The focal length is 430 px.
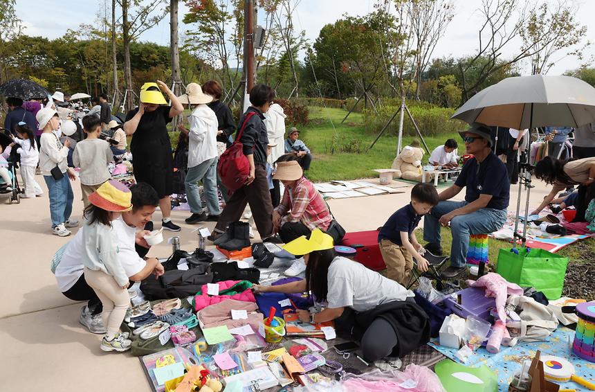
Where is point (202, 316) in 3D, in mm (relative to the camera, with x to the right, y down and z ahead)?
(-694, 881, 3152)

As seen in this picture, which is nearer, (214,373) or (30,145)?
(214,373)

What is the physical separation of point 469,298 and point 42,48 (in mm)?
32361

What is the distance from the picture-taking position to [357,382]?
8.01ft

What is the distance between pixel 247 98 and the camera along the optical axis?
662cm

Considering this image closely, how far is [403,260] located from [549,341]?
119cm

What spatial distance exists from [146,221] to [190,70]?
20.1m

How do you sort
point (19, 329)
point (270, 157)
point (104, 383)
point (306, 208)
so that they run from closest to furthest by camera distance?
point (104, 383), point (19, 329), point (306, 208), point (270, 157)

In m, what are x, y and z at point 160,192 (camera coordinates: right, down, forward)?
(-1.53, -0.04, 4.81)

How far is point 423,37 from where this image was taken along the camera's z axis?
1163 cm

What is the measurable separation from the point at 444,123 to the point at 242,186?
1223 cm

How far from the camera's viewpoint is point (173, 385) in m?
2.40

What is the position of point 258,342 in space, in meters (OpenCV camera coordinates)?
(-0.26, 0.98, 2.90)

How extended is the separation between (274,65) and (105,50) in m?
11.0

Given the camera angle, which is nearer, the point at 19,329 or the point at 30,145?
the point at 19,329

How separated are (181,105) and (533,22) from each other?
16.3 m

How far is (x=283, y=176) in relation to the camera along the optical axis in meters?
4.06

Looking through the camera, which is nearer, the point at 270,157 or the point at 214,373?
the point at 214,373

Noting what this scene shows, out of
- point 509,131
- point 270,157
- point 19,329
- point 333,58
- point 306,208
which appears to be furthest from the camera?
point 333,58

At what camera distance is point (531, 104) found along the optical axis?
428 cm

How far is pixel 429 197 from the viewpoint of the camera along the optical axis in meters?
3.50

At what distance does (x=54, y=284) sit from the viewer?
3.77 metres

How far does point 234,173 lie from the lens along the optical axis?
4410 millimetres
